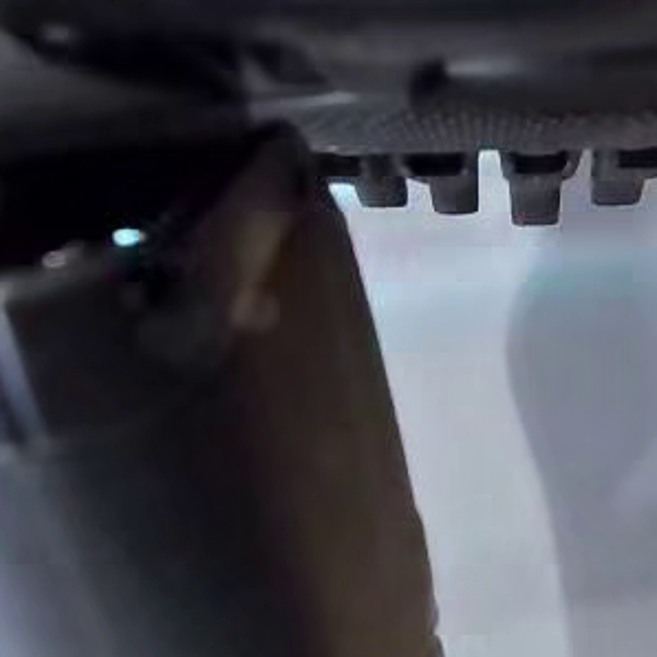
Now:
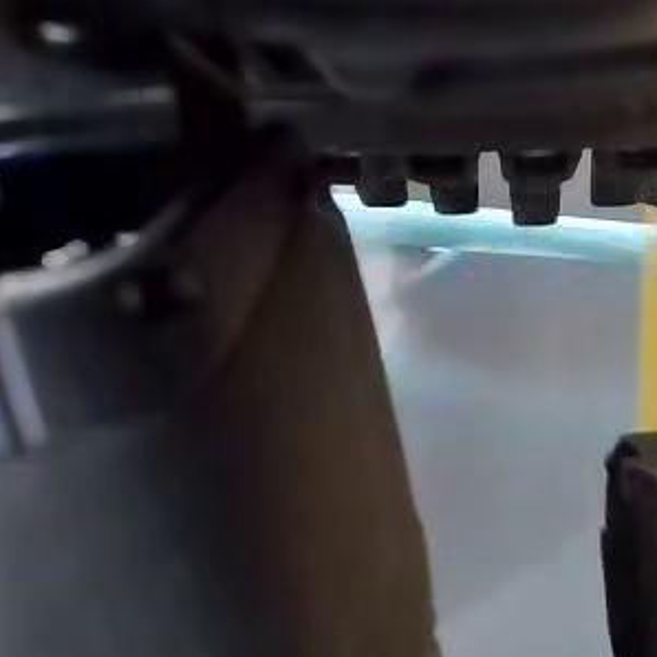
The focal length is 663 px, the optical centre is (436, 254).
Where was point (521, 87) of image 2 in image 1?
on the gripper
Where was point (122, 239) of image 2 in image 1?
on the gripper
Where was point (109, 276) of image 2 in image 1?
on the gripper
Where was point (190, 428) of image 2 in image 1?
on the gripper
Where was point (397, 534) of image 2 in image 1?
on the gripper
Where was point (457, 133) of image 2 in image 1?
on the gripper
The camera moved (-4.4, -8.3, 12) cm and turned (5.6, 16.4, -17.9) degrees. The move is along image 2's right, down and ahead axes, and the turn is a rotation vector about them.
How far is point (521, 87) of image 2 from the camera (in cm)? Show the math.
Same point in image 1: it moves with the camera, so can't triangulate
Depth ~ 6.0 cm
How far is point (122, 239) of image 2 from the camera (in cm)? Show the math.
Same point in image 1: it moves with the camera, so can't triangulate
Depth ~ 4.8 cm
